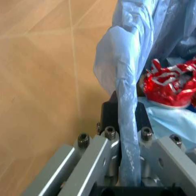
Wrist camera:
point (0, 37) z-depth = 633mm
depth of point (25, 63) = 579mm
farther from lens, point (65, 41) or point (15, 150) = Point (65, 41)
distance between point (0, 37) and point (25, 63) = 174mm
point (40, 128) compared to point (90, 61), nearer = Point (40, 128)
